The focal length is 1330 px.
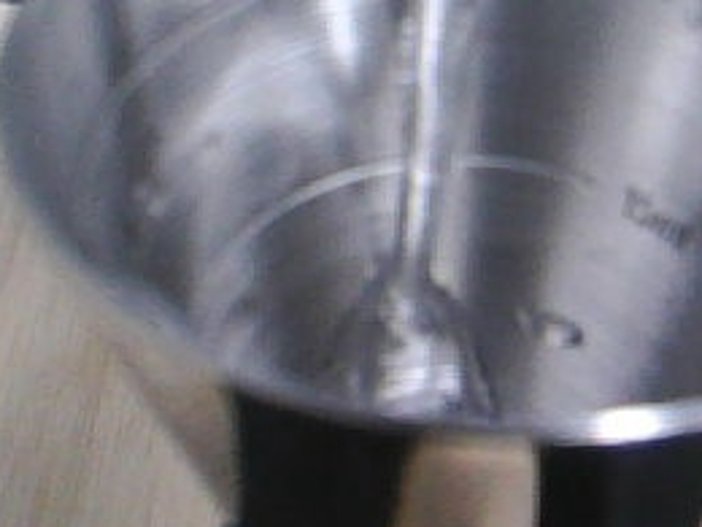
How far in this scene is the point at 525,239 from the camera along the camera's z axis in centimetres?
11.3

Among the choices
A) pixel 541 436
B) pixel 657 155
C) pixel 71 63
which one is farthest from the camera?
pixel 657 155

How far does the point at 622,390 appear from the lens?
11.2cm

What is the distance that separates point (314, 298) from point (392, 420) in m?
0.052

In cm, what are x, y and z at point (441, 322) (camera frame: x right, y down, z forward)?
(0.7, 0.5, 10.8)

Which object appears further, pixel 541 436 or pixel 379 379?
pixel 379 379

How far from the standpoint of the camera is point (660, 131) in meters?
0.099

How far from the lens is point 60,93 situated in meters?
0.077

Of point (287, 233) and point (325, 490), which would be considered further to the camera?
point (287, 233)

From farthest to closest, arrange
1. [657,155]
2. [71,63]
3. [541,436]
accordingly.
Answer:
[657,155]
[71,63]
[541,436]

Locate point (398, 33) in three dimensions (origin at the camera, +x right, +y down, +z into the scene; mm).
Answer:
(3, -16, 94)

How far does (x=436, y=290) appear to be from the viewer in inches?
4.29

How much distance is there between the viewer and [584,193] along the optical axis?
0.352ft

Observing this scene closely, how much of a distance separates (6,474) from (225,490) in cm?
15.0

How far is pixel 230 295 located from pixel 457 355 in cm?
2.1

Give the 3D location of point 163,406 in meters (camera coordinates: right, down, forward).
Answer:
(-0.009, 0.007, 0.067)

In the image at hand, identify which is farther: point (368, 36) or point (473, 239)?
point (473, 239)

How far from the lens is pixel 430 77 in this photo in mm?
93

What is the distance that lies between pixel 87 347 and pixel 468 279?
123mm

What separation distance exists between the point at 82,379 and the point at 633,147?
0.141 meters

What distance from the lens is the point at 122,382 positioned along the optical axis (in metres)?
0.223

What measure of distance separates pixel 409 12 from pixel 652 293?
3.2 centimetres

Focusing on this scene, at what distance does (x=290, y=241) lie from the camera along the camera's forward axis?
0.331ft
